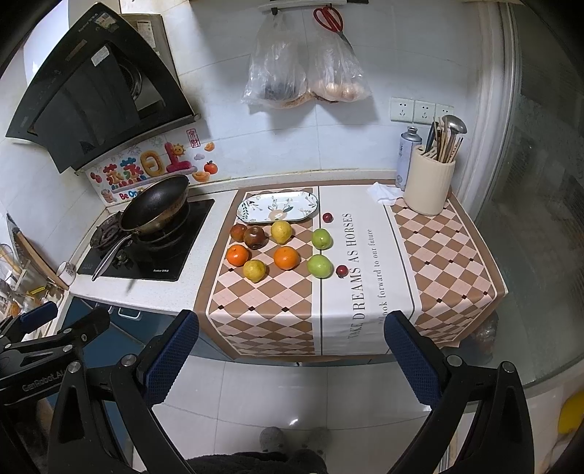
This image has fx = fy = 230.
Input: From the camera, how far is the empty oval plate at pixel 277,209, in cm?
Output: Roughly 76 centimetres.
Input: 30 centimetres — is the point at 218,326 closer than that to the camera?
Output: no
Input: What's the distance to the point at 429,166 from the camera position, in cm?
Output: The camera is 55 centimetres from the point at 429,166.
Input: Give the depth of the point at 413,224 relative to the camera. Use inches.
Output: Close to 25 inches.
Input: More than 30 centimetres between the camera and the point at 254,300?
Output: yes
